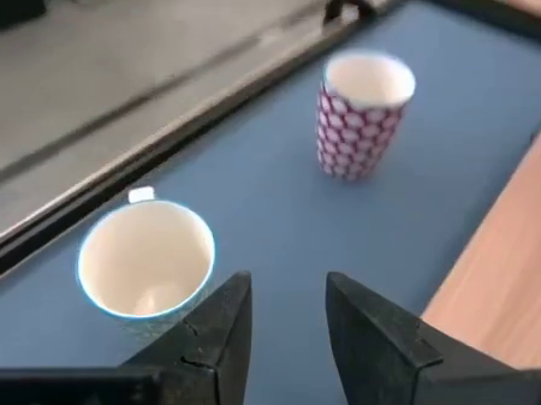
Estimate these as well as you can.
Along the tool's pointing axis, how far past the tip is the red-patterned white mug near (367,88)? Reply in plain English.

It's 26.3 centimetres.

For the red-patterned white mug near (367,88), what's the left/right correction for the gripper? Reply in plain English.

8.8 centimetres right, more or less.

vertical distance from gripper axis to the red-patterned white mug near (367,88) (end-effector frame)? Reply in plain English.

About 4.8 centimetres up.

